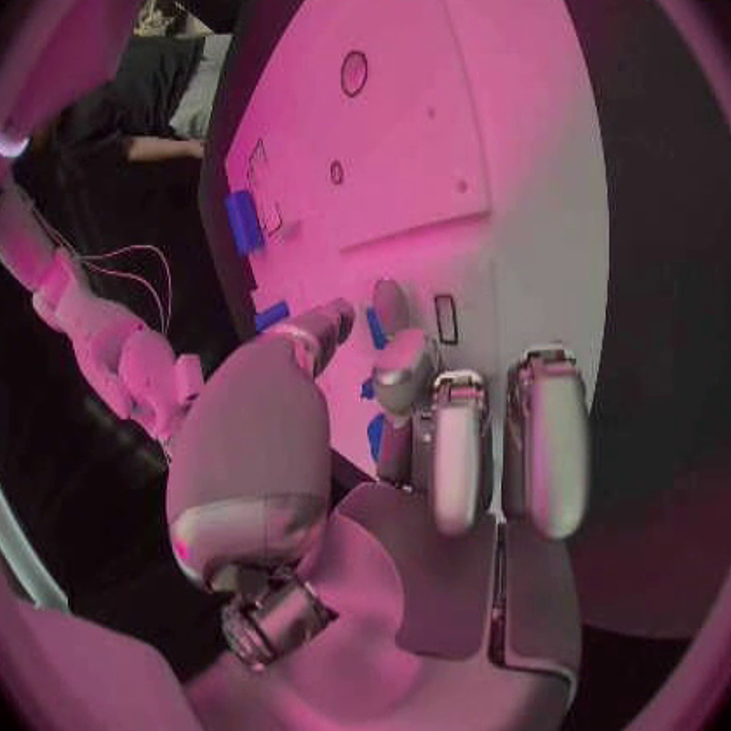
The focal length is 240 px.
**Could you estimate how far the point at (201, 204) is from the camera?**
47.7 cm

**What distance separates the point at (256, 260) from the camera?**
29.7 cm

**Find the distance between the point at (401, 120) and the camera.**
9.2 cm

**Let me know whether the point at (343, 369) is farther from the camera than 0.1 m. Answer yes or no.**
yes

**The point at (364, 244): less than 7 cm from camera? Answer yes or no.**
no

